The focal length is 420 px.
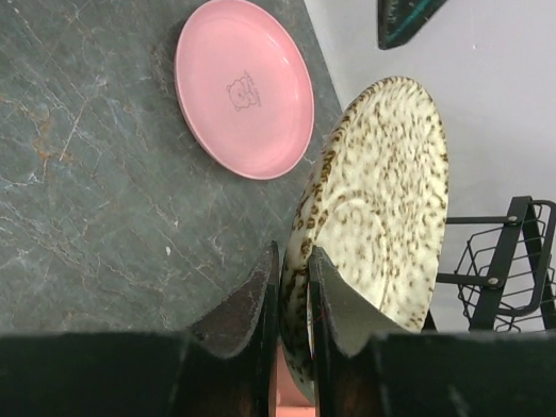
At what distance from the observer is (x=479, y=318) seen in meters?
0.326

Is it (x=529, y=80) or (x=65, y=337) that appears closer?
(x=65, y=337)

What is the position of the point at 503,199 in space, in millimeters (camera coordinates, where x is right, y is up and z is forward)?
(322, 13, 575)

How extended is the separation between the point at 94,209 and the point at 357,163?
0.262 m

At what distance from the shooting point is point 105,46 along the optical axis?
1.213 ft

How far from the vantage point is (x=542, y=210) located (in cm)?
43.0

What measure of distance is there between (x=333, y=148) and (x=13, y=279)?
27.5cm

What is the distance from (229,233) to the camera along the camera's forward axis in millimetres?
456

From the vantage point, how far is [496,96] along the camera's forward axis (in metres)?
0.513

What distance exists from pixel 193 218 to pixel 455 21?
397 millimetres

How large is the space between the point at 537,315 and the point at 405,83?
0.590 meters

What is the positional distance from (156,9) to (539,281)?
428 mm

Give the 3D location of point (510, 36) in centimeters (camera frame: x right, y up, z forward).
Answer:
(27.7, 20.5, 47.1)

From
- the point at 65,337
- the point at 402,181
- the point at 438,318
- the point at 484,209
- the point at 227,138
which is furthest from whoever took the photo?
the point at 438,318

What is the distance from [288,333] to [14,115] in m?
0.297

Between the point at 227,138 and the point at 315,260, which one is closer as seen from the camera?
the point at 315,260

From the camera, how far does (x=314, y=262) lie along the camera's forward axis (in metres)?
0.124

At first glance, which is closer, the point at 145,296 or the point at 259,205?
the point at 145,296

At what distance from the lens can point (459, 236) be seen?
25.36 inches

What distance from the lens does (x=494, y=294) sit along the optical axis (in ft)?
1.115

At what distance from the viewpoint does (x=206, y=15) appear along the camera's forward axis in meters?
0.426

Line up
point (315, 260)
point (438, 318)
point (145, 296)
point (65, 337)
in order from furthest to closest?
point (438, 318)
point (145, 296)
point (315, 260)
point (65, 337)

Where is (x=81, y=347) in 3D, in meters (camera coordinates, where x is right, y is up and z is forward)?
(-0.016, -0.011, 0.035)
